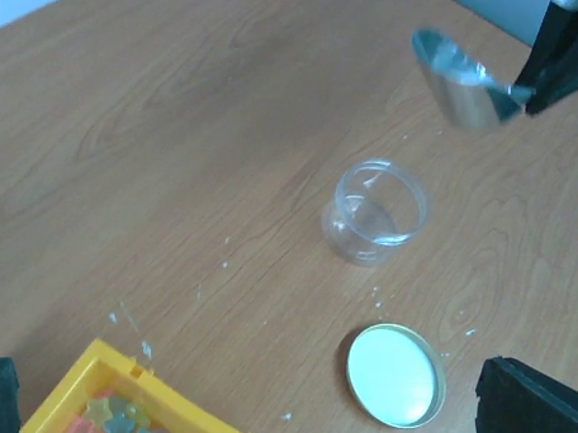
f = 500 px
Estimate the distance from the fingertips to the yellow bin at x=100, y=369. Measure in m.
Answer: I estimate 0.26 m.
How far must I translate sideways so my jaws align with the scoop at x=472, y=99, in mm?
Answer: Something like 141 mm to the right.
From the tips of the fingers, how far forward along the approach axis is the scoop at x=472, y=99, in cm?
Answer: 24 cm forward.
